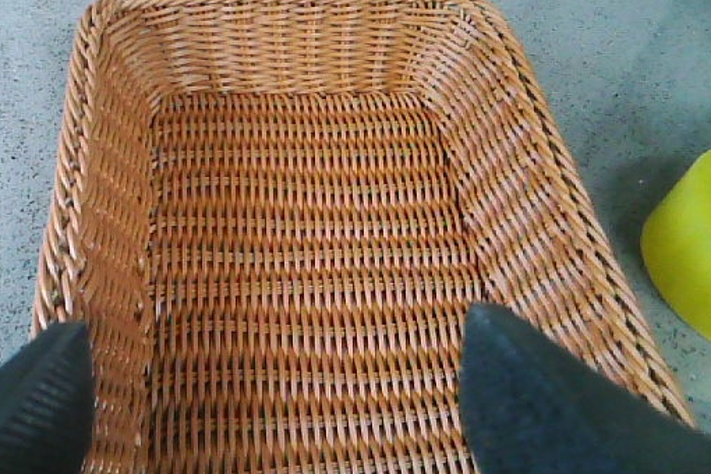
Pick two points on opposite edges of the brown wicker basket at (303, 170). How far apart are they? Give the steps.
True size ≈ 24.4 cm
Opposite edges: (41, 264), (617, 267)
Size in the image = sqrt((617 - 41)^2 + (267 - 264)^2) = 576 px
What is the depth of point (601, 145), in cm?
43.4
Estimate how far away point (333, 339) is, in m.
0.326
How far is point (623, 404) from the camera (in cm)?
8.0
